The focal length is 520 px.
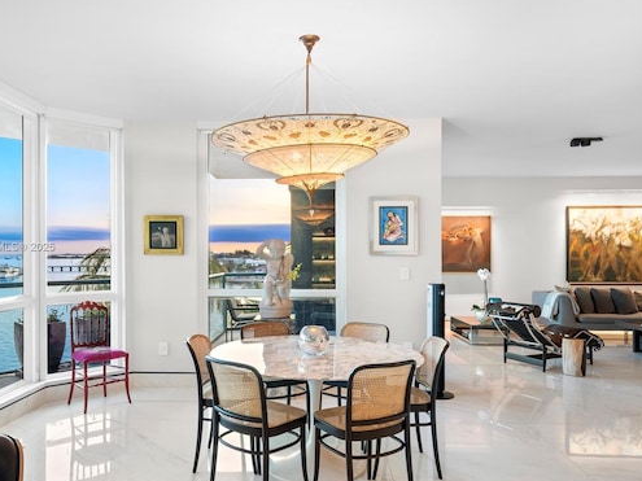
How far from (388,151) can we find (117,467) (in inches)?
141

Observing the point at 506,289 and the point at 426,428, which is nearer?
the point at 426,428

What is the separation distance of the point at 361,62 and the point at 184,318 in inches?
119

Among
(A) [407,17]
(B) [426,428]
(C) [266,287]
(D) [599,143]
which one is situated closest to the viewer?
(A) [407,17]

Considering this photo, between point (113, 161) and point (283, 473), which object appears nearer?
point (283, 473)

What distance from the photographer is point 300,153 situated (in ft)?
9.85

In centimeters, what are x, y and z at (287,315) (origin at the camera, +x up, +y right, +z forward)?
(-69, -31, 470)

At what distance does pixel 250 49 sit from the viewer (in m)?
3.33

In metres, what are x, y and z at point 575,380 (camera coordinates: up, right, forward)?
(-1.48, 2.68, 5.56)

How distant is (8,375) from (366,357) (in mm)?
3218

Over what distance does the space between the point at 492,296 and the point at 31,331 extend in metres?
7.23

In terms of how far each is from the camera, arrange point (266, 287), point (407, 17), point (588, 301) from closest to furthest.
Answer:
point (407, 17) → point (266, 287) → point (588, 301)

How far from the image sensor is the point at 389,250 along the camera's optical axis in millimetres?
5162

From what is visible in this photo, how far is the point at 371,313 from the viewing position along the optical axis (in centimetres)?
517

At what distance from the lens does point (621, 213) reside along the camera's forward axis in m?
9.21

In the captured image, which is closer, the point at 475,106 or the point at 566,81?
the point at 566,81

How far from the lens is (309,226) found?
5369 millimetres

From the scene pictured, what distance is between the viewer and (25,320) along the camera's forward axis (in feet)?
14.9

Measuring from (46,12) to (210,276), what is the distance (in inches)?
119

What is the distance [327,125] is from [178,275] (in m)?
2.90

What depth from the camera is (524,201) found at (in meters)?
9.19

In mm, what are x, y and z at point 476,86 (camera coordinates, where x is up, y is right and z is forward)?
(1205, 1214, 4116)

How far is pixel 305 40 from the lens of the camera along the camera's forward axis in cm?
310
